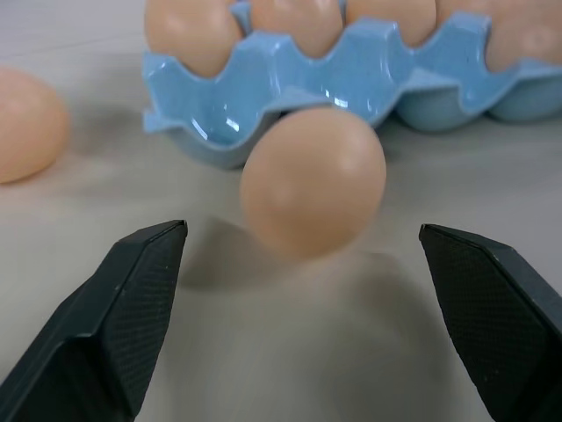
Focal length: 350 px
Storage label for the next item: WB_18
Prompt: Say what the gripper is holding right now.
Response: Nothing

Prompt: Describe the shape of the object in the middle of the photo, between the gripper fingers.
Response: It is rounded, like an egg.

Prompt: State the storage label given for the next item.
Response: WB_18

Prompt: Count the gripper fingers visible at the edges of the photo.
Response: Two

Prompt: depth from camera for the smooth tan loose egg at column 313, row 182
Response: It's roughly 0.086m from the lens.

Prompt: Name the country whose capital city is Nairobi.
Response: Nairobi is the capital of Kenya.

Prompt: If you measured straight from the smooth tan loose egg at column 313, row 182 to the point at column 184, row 23 with a ruler, what would you get?
Response: My estimate is 0.102m.

